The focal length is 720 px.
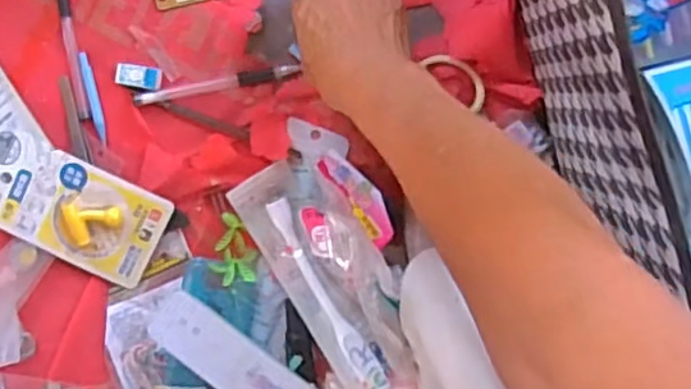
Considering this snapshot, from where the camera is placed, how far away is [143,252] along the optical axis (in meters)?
0.558

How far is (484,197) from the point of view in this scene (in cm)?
31.4

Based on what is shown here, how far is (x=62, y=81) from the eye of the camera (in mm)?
541

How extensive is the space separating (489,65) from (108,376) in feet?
1.231

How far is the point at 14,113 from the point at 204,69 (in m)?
0.155

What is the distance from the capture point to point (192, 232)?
564mm

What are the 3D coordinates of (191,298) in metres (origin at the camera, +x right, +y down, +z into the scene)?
(-0.117, 0.076, 0.538)

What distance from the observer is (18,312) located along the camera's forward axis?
0.560 meters

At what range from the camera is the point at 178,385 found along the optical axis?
0.570 metres

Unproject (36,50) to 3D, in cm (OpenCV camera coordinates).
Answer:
(-25.0, -11.4, 53.8)

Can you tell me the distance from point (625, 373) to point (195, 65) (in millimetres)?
392

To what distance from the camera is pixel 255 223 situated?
54.8 centimetres

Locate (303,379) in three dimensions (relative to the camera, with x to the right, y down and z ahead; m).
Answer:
(-0.036, 0.133, 0.559)

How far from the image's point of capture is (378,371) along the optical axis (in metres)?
0.551

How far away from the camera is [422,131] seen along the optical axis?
370mm
